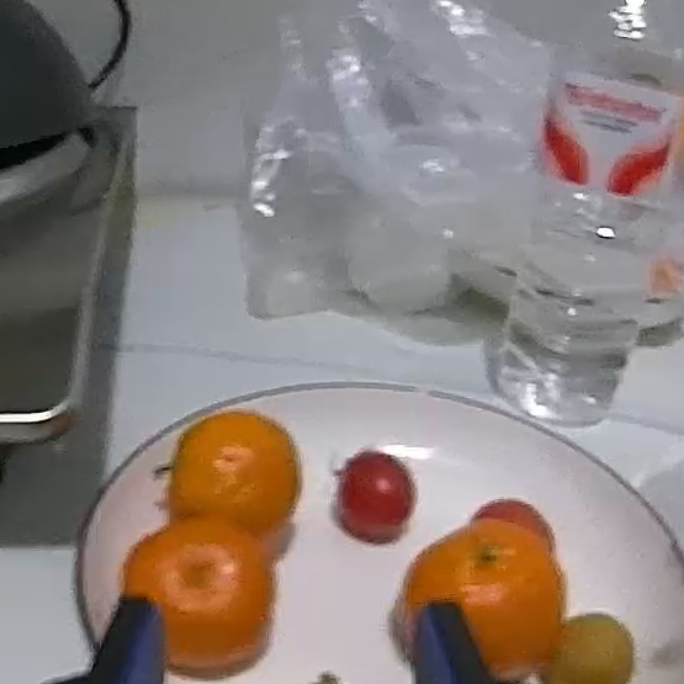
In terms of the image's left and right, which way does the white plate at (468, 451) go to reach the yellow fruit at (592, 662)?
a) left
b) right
b)
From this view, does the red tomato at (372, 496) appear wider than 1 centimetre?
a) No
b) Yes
b)
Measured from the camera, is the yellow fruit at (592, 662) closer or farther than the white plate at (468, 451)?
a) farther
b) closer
b)
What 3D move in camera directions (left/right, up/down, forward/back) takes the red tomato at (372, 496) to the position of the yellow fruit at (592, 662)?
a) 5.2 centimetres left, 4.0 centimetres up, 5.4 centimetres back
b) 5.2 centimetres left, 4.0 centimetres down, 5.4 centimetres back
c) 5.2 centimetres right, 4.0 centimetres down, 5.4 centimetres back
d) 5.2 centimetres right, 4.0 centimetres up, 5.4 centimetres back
c)
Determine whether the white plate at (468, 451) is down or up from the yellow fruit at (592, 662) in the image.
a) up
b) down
a)
